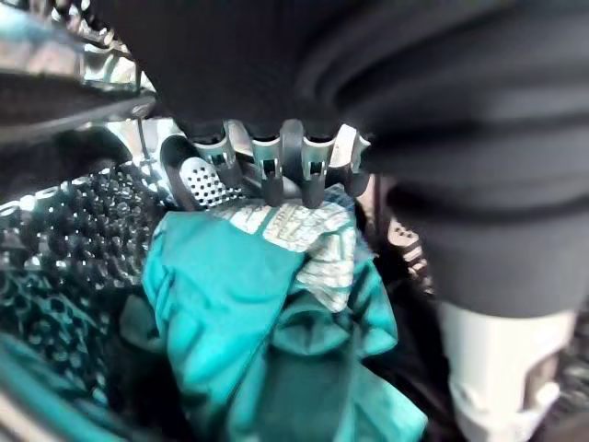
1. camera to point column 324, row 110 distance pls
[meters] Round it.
0.06 m.
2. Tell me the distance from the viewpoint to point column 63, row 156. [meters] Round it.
0.13 m.
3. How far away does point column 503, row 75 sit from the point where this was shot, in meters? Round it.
0.04 m.
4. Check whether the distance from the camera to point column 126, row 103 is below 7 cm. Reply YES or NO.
NO.
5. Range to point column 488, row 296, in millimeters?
73 mm.
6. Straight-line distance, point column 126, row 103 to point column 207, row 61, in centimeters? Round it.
9 cm.
